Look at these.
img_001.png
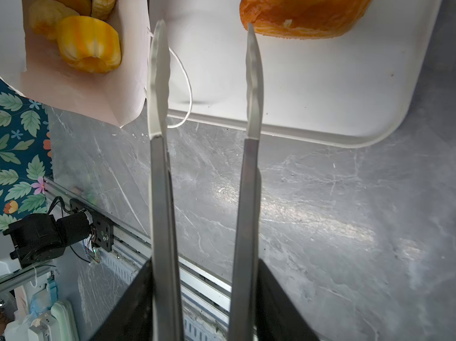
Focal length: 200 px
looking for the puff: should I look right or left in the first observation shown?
right

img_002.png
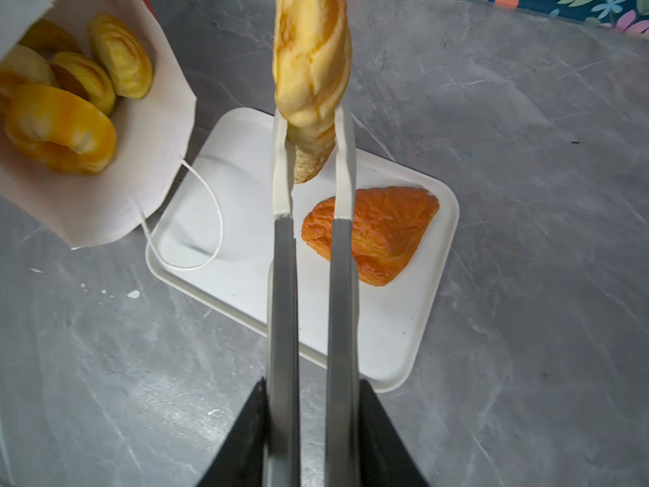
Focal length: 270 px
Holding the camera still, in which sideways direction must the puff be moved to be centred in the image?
right

